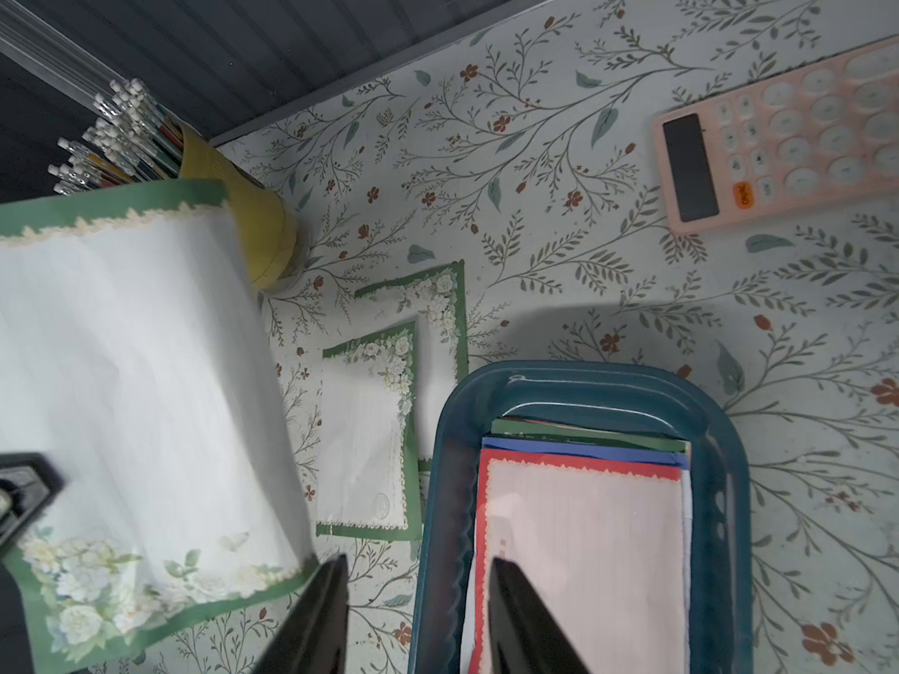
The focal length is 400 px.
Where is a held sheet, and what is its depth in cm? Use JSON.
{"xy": [101, 374], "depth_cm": 14.7}
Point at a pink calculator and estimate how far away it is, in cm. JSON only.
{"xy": [819, 131], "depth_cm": 24.1}
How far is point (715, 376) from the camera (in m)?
0.255
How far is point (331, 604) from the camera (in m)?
0.078
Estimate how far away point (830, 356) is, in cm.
23.0
